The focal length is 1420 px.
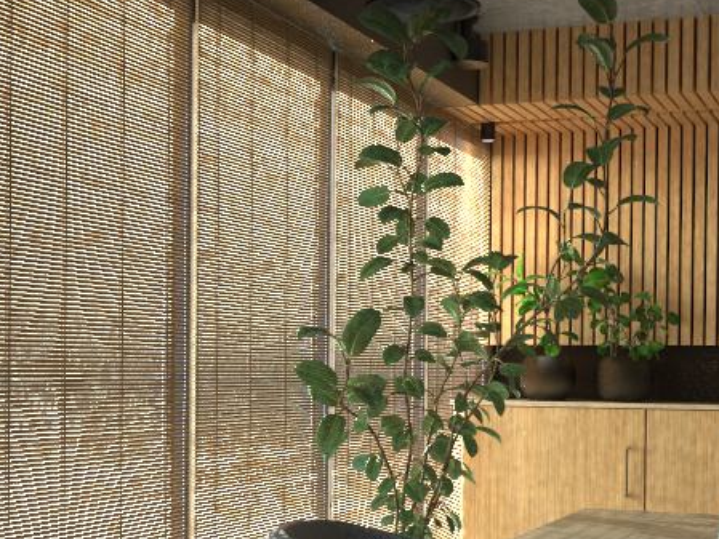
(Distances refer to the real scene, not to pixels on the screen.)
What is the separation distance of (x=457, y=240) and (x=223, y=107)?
332 centimetres

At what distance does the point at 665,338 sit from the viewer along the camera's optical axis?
9293mm

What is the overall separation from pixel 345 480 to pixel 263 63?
7.16ft

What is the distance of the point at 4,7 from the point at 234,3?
1.68 metres

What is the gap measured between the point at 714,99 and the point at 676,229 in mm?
1110

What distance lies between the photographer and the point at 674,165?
935 centimetres

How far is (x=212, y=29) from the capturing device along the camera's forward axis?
5940mm

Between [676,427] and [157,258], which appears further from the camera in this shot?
[676,427]

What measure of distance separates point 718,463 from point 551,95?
7.95 feet

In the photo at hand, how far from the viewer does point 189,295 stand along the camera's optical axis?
18.9 ft

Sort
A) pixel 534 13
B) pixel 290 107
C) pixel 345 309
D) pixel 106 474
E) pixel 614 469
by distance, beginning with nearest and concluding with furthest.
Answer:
pixel 106 474 < pixel 290 107 < pixel 345 309 < pixel 534 13 < pixel 614 469

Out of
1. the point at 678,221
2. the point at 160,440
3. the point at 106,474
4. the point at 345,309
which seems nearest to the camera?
the point at 106,474

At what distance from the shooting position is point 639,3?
7.98 meters

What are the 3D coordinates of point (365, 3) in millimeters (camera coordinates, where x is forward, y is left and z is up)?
(6364, -27, 1163)

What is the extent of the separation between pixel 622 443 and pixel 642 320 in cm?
81

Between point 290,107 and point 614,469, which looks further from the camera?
point 614,469

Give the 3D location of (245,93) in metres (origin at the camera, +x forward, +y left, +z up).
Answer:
(6.22, 0.49, 0.76)

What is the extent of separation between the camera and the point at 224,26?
605 cm

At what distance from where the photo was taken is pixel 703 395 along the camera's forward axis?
9.36m

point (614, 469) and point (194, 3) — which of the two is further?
point (614, 469)

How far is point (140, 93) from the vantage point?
5.37 meters

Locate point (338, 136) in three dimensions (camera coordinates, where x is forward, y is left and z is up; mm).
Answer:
(7215, 105, 663)

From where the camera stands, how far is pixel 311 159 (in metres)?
6.89
